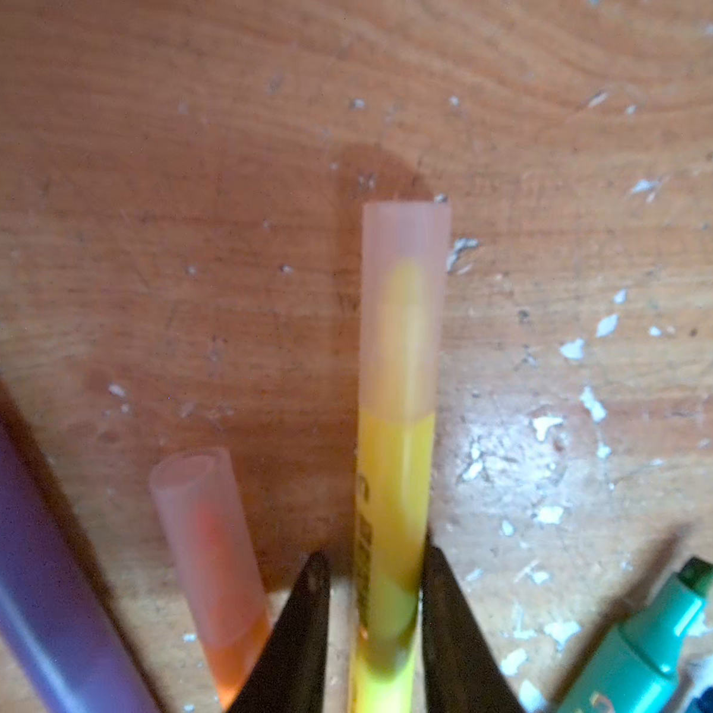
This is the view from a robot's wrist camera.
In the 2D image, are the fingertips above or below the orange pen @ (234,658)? In the 2D image, the fingertips are above the orange pen @ (234,658).
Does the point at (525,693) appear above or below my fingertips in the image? In the image, the point at (525,693) is below the fingertips.
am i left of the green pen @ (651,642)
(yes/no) Yes.
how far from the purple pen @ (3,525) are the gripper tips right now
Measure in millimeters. I estimate 74 millimeters.
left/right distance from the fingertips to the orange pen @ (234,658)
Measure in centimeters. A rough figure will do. Close to 3 centimeters to the left.
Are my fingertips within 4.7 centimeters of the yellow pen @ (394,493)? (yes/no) Yes.
